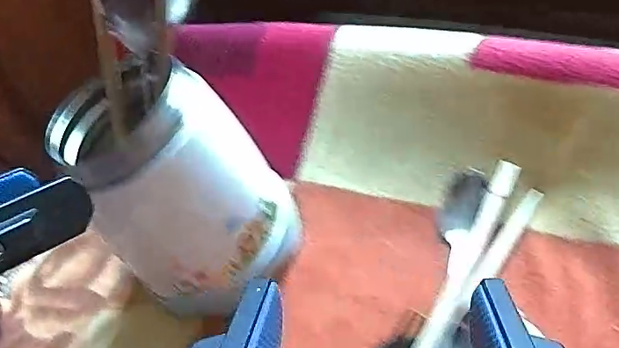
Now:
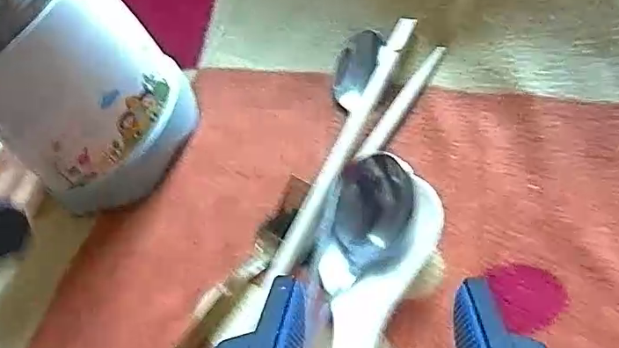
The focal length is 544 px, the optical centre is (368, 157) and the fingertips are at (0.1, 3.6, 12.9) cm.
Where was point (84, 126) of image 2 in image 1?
[206, 249]
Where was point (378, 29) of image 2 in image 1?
[482, 170]
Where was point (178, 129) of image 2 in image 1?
[288, 247]
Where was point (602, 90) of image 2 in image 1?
out of view
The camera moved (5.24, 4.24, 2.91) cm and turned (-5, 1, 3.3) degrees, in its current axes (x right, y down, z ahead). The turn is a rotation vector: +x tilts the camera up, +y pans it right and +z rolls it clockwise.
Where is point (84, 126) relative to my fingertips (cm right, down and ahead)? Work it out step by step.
In image 1: (206, 249)
Lens distortion: too large to triangulate
Depth by eye ≈ 23.7 cm
Right of the camera ≈ -13.7 cm
Down from the camera ≈ -1.5 cm
Offset = (right, down, depth) - fingertips = (-13.7, -1.5, 23.7) - (0.1, 3.6, 12.9) = (-13.8, -5.1, 10.8) cm
Between the fingers? no
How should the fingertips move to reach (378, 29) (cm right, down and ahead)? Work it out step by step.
In image 1: (482, 170)
Lens distortion: small
With the camera's turn undone = (482, 170) rotated by (5, -1, -3.3) degrees = (472, 116)
Shift in x = 472 - 378 = 94 px
Pixels from centre = 472 - 368 = 104 px
Depth = (focal length × move right - pixels from centre × move ahead) / shift = (544 × 5.24 - 104 × 2.91) / 94 = (2850.56 - 302.64) / 94 = 2547.92 / 94 = 27.1 cm
Right of the camera = (x - centre x) × depth / focal length = (378 - 368) × 27.1 / 544 = 0.5 cm
Down from the camera = (y - centre y) × depth / focal length = (29 - 157) × 27.1 / 544 = -6.4 cm
Offset = (right, down, depth) - fingertips = (0.5, -6.4, 27.1) - (0.1, 3.6, 12.9) = (0.4, -10.0, 14.2) cm
Between the fingers? no
